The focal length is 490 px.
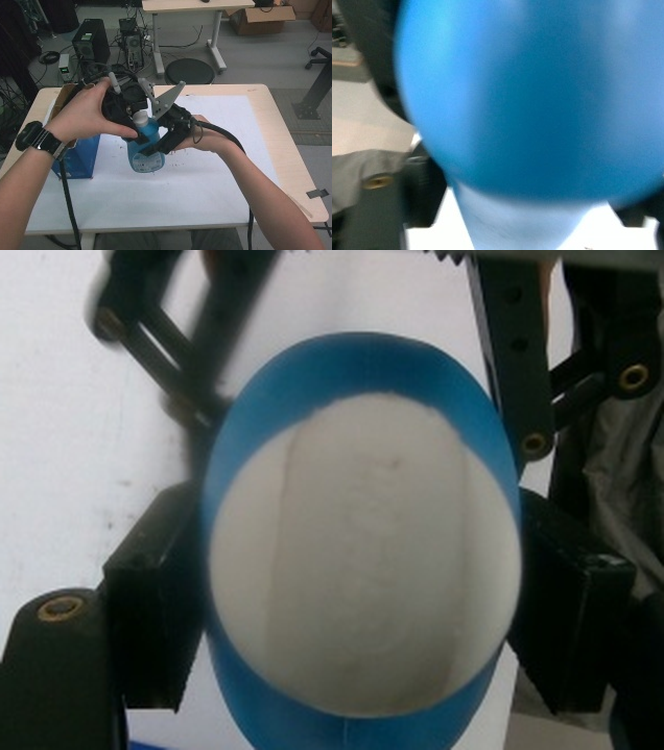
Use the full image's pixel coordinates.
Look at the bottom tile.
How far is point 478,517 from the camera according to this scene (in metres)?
0.07

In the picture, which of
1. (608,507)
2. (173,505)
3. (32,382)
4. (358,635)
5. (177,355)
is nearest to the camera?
(358,635)

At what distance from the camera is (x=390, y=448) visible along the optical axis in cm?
6.7

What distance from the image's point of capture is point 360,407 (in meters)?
0.07

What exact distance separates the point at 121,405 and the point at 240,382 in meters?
0.09

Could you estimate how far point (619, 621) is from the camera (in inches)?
2.93

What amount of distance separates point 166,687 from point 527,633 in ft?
0.20

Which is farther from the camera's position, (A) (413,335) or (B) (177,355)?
(A) (413,335)

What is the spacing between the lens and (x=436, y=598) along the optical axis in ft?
0.22

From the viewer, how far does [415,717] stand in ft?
0.27

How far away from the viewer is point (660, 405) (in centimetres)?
46.0

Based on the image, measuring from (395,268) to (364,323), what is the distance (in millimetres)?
44

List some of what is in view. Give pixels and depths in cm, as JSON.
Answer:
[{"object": "cap", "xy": [366, 566], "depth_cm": 6.6}]

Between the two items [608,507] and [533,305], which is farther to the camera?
[608,507]

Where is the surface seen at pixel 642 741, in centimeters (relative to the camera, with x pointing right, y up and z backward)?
(4.1, -3.2, -6.8)

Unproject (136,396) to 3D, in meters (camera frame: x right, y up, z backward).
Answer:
(-0.140, 0.074, -0.343)

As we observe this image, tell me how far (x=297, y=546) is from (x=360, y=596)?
0.01 m

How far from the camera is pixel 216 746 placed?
33.4 cm
